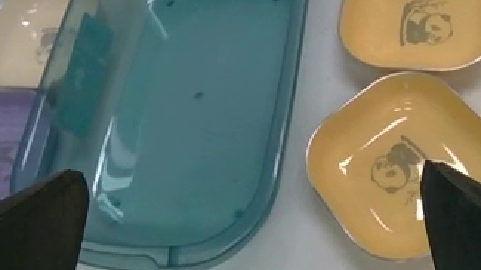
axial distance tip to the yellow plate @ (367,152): 22 centimetres
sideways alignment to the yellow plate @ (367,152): Right by 9 centimetres
